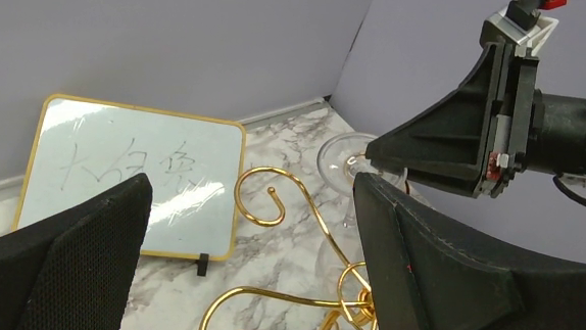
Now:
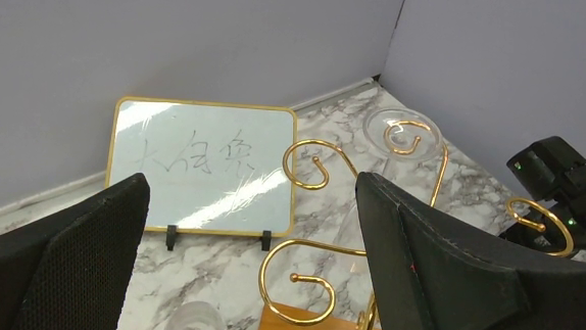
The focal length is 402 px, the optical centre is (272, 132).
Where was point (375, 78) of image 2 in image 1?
[326, 98]
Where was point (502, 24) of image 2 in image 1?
[453, 58]
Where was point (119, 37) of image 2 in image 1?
[55, 26]
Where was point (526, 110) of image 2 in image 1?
hidden
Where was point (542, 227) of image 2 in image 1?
hidden
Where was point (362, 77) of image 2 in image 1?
[313, 96]
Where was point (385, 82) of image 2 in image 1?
[335, 103]
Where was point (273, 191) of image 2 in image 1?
[214, 211]
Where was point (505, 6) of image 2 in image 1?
[457, 42]
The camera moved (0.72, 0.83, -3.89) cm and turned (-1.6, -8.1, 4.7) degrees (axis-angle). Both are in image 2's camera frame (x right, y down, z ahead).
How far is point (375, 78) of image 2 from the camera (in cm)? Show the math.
Same point in image 1: (326, 98)
Lens distortion: small
Corrected for the turn = (326, 98) rotated by (1.6, 8.1, -4.7) degrees = (382, 79)
Disparity in x = 382 - 375 = 7 px, too small to triangulate
Depth ≈ 104.5 cm
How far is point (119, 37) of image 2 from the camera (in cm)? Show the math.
Same point in image 1: (55, 26)
Lens distortion: small
Corrected for the turn = (55, 26) rotated by (1.6, 8.1, -4.7) degrees = (115, 36)
Disparity in x = 115 - 119 = -4 px, too small to triangulate
Depth ≈ 58.5 cm
